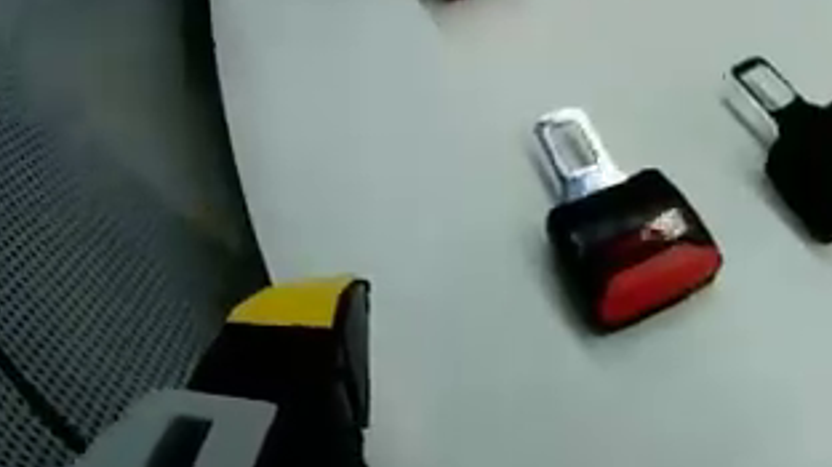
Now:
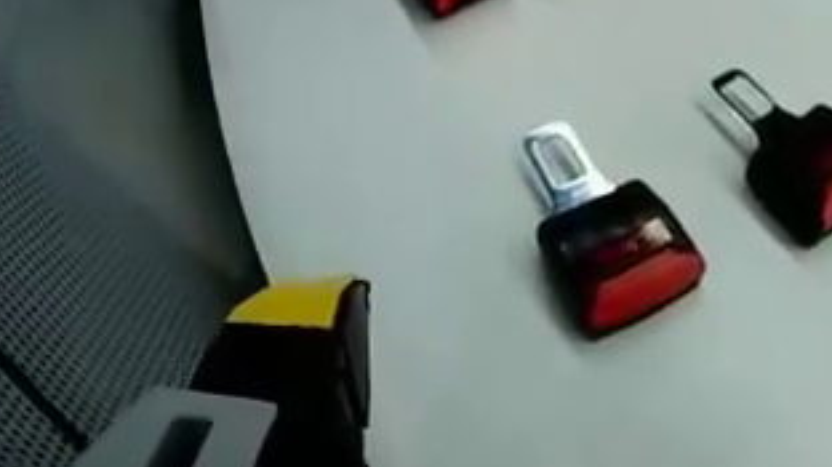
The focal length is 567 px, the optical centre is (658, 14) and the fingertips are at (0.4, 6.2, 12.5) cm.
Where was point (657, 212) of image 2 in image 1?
[673, 202]
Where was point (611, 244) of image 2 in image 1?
[625, 235]
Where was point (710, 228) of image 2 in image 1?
[728, 220]
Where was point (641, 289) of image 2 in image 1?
[654, 283]
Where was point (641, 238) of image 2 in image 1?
[655, 230]
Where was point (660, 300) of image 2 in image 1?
[673, 294]
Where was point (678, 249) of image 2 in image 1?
[694, 242]
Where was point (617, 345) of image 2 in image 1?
[627, 340]
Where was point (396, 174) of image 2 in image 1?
[402, 159]
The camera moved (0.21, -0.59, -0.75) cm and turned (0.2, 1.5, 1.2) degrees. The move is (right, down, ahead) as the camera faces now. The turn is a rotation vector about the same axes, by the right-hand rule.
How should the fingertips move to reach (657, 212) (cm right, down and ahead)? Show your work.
Same point in image 1: (673, 202)
Lens distortion: small
Corrected for the turn = (673, 202) rotated by (-0.2, -1.5, -1.2) degrees = (662, 204)
Disparity in y = 204 - 212 = -8 px, too small to triangulate
Depth ≈ 20.1 cm
Right of the camera ≈ 0.0 cm
Down from the camera ≈ 7.3 cm
Offset = (right, down, depth) - fingertips = (0.0, 7.3, 20.1) - (0.4, 6.2, 12.5) = (-0.4, 1.1, 7.6) cm
Between the fingers? no
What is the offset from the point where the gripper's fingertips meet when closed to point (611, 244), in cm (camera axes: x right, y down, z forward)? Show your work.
Same point in image 1: (625, 235)
Lens distortion: small
Corrected for the turn = (625, 235) rotated by (-0.2, -1.5, -1.2) degrees = (615, 238)
Disparity in y = 238 - 244 = -6 px, too small to triangulate
Depth ≈ 19.1 cm
Right of the camera ≈ -1.7 cm
Down from the camera ≈ 8.3 cm
Offset = (right, down, depth) - fingertips = (-1.7, 8.3, 19.1) - (0.4, 6.2, 12.5) = (-2.1, 2.1, 6.6) cm
Between the fingers? no
